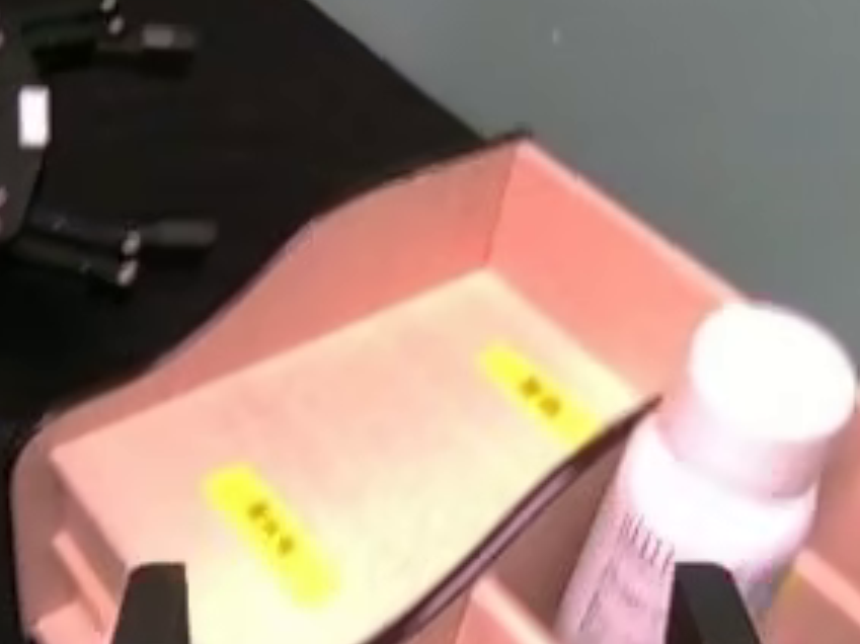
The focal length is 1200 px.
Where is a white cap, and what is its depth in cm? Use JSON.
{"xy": [758, 414], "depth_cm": 23.7}
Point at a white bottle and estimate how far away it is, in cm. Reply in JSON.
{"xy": [718, 478], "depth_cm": 24.7}
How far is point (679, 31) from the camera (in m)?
0.546
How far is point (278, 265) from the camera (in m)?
0.359
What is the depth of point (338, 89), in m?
0.688
